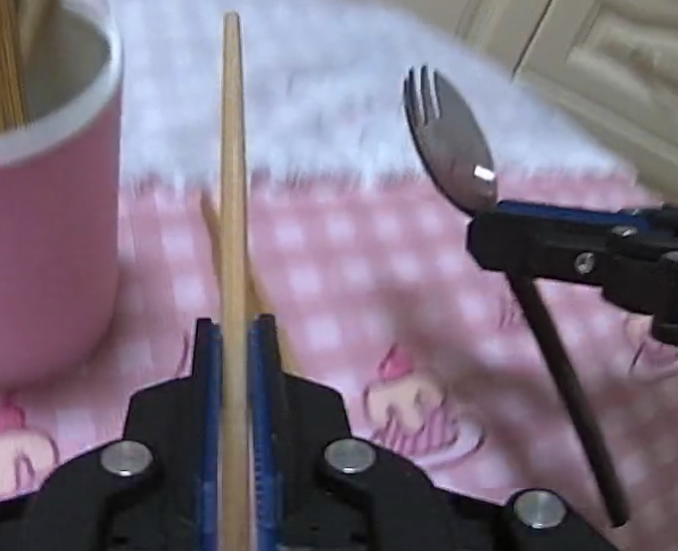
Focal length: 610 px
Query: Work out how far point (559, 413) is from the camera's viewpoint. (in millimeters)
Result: The z-distance from the camera to point (559, 413) is 251 millimeters.
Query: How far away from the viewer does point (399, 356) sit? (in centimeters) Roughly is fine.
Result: From the viewpoint of this photo, point (399, 356) is 24 centimeters away.
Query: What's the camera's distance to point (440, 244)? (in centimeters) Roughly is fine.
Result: Point (440, 244) is at a depth of 29 centimeters.
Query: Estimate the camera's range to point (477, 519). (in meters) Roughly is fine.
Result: Point (477, 519) sits 0.08 meters from the camera.
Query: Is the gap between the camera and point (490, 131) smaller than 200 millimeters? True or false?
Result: false
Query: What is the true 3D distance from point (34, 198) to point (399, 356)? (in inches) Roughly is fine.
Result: The actual distance between point (34, 198) and point (399, 356) is close to 6 inches.
